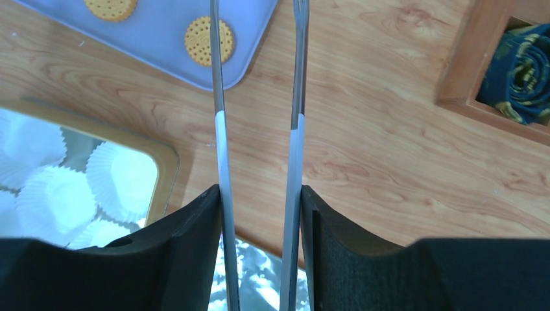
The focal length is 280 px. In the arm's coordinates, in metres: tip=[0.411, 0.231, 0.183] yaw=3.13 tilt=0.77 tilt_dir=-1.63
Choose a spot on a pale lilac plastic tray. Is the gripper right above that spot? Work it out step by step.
Pale lilac plastic tray: at (146, 35)
Spot straight below the gripper: (259, 157)
Error right in the picture ≈ -0.115 m
Error up in the picture ≈ 0.126 m
Picture right, in the arm's axes = (cos(yaw), sin(yaw)) = (cos(3.13), sin(3.13)) = (-1.000, 0.012)
Picture up, in the arm's axes = (-sin(yaw), cos(yaw)) = (-0.012, -1.000)
Move = error right * picture right + error up * picture up = -0.115 * (-1.000, 0.012) + 0.126 * (-0.012, -1.000) = (0.113, -0.127) m
Target = tip + move = (0.411, 0.231) + (0.113, -0.127) = (0.524, 0.104) m
Length of the move = sqrt(0.113^2 + (-0.127)^2) = 0.170 m
Lined up (within 0.02 m)? 0.170 >= 0.02, so no
